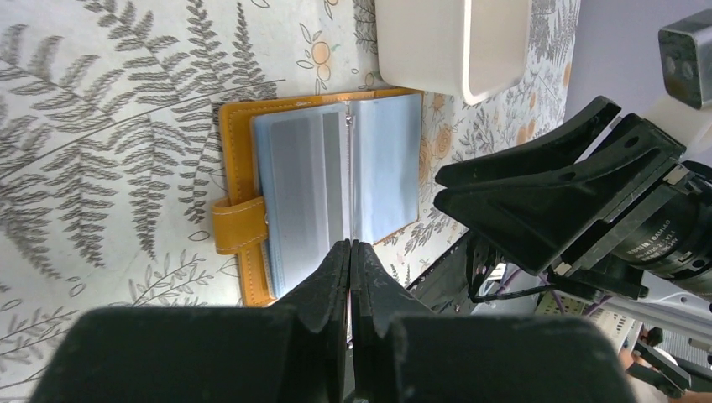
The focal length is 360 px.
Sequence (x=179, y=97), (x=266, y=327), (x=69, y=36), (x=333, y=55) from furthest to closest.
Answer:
(x=333, y=55)
(x=179, y=97)
(x=69, y=36)
(x=266, y=327)

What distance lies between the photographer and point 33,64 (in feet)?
0.35

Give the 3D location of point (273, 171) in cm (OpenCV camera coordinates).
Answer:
(-3.9, -1.6, 16.7)

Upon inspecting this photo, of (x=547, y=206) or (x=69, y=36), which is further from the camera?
(x=547, y=206)

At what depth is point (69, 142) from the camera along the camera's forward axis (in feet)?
0.38

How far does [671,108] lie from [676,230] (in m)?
0.07

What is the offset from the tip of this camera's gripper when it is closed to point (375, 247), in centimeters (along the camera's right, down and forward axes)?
(1.5, 1.2, 11.6)

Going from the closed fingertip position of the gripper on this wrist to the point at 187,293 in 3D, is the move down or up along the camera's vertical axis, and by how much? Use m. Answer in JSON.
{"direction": "down", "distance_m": 0.020}

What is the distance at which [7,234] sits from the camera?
0.11 m

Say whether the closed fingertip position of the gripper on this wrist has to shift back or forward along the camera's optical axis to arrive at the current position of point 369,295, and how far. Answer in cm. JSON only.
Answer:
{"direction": "back", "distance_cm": 6.2}

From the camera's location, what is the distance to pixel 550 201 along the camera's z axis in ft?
0.71

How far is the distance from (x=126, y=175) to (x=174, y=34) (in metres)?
0.06

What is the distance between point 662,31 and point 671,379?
4.460 feet

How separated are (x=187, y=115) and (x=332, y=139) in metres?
0.07

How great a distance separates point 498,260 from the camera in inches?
17.94

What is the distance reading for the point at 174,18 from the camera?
13.2 centimetres

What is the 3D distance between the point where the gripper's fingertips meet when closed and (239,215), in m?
0.05

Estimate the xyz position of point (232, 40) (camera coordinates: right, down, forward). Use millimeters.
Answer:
(-52, -69, 151)

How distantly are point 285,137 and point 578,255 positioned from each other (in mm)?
188

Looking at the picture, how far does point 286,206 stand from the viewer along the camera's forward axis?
179 mm

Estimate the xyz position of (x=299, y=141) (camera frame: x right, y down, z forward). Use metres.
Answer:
(-0.028, -0.031, 0.173)

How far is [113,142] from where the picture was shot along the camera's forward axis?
0.13 m

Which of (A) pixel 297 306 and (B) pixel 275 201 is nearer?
(A) pixel 297 306

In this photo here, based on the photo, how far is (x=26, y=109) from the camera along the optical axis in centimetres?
10.7

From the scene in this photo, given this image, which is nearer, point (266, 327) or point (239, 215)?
point (266, 327)

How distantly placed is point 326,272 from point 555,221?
0.17 metres

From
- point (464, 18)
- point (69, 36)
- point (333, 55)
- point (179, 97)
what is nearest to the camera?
point (69, 36)
